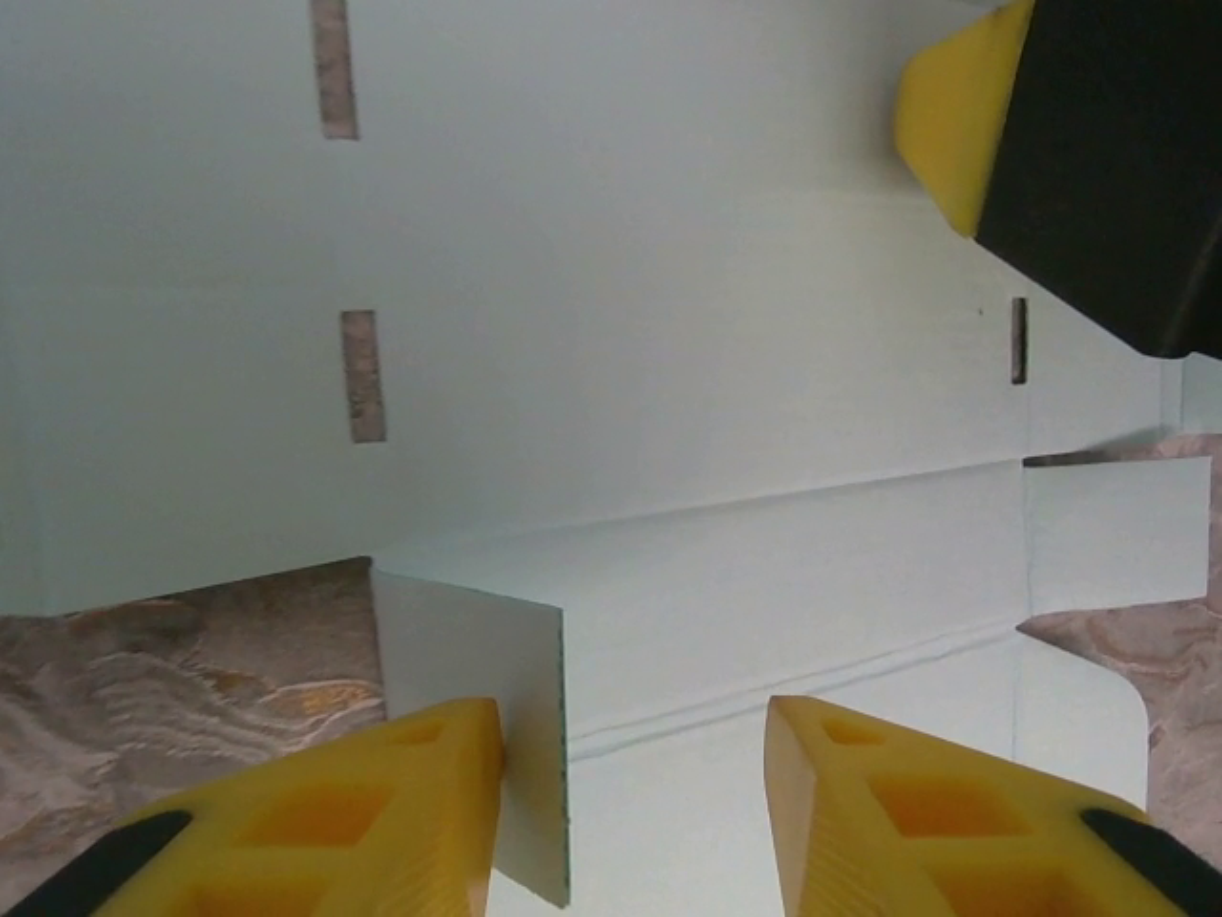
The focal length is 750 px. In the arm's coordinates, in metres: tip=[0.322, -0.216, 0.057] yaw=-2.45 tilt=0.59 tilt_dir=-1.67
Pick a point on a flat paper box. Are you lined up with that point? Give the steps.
Flat paper box: at (726, 383)
Where the gripper would land: (527, 651)
Error right in the image ≈ 0.040 m
Error up in the image ≈ 0.047 m
Image right, in the arm's axes = (cos(yaw), sin(yaw)) = (cos(-2.45), sin(-2.45)) = (-0.770, -0.638)
Image up, in the arm's axes = (-sin(yaw), cos(yaw)) = (0.638, -0.770)
Move = error right × image right + error up × image up = 0.040 × (-0.770, -0.638) + 0.047 × (0.638, -0.770) = (-0.001, -0.062) m
Goal = tip + move = (0.322, -0.216) + (-0.001, -0.062) = (0.321, -0.278) m
Length of the move = √((-0.001)² + (-0.062)²) = 0.062 m
Lined up (within 0.02 m)? 0.062 ≥ 0.02, so no
